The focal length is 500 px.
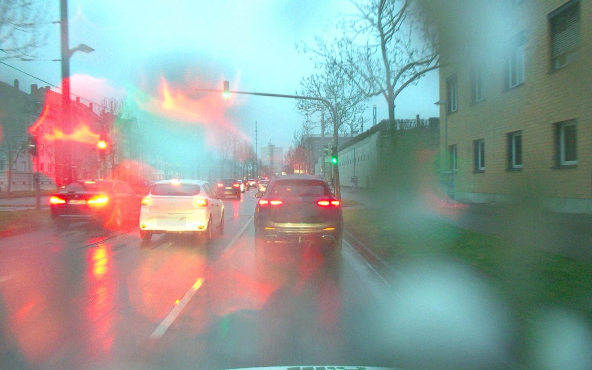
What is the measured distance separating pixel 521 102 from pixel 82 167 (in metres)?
41.5

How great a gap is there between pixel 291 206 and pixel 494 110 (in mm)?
16318

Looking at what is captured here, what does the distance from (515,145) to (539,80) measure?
11.4 feet

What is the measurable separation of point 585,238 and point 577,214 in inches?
241

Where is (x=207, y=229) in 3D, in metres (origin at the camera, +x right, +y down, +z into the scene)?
(-2.22, 1.09, 11.86)

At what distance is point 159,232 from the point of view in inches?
456

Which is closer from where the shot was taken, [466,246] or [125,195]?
[466,246]

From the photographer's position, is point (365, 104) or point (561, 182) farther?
point (365, 104)

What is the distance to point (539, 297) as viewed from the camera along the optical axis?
18.6ft

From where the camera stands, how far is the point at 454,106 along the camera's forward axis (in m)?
29.5

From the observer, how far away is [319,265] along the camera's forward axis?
950cm

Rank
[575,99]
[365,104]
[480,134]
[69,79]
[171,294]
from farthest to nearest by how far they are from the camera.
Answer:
[365,104] → [480,134] → [69,79] → [575,99] → [171,294]

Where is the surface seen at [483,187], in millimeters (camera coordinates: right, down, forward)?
(8879, 245, 24166)

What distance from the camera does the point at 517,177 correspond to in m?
20.7

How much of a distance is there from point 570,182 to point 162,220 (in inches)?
530

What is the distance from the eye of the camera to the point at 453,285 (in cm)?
660

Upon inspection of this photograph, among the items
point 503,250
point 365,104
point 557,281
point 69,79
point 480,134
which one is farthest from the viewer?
point 365,104

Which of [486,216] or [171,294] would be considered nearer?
[171,294]

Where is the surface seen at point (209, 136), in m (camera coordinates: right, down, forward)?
(-10.75, -5.14, 58.84)

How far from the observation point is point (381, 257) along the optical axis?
380 inches

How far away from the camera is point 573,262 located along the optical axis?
24.4 ft

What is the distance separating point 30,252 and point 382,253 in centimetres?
760

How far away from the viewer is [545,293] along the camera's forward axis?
5.74m
